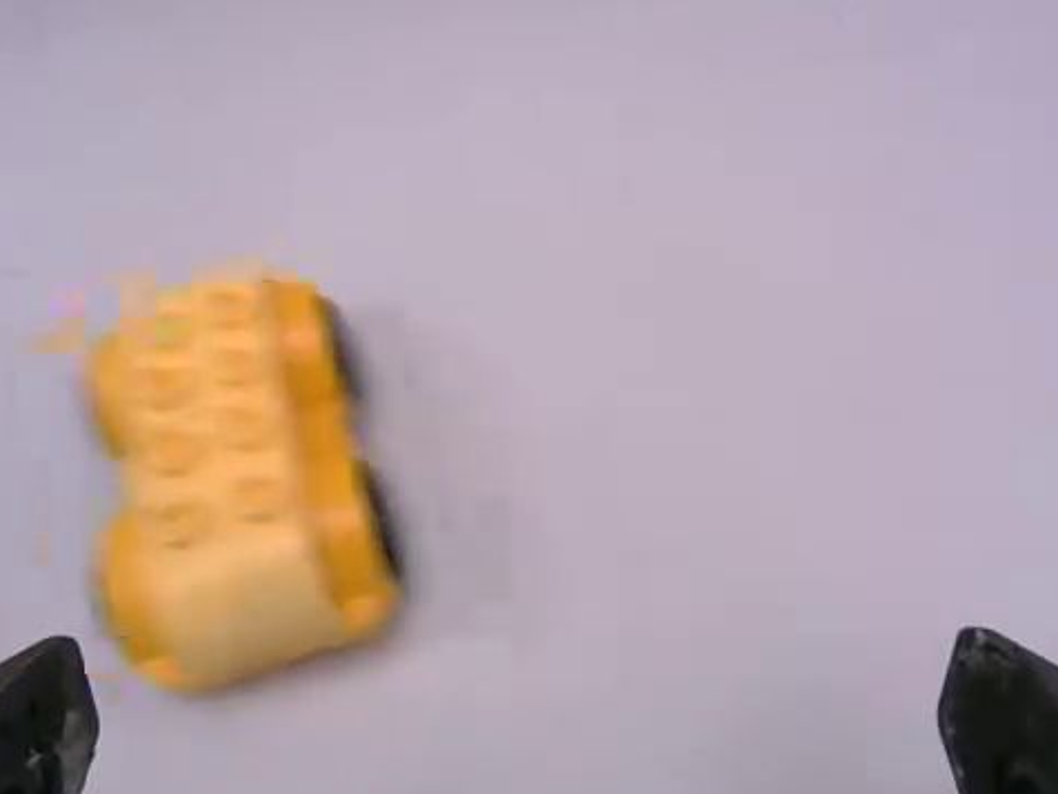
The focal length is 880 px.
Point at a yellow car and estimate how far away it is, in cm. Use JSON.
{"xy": [247, 559], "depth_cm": 17.0}
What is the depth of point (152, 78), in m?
0.293
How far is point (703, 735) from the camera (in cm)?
18.4
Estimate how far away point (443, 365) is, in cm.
23.3
